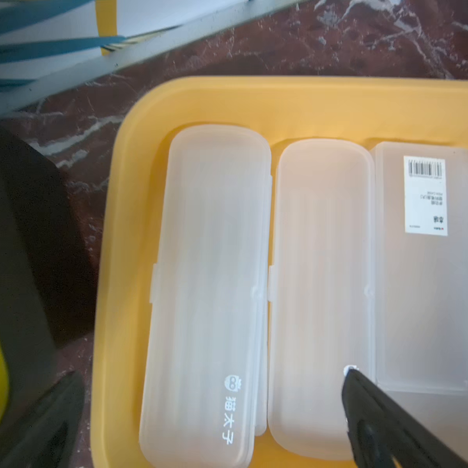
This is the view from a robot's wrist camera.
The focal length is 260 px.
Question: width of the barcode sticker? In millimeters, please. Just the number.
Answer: 32

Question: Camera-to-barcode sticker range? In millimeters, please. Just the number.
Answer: 198

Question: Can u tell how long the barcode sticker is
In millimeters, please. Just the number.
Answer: 55

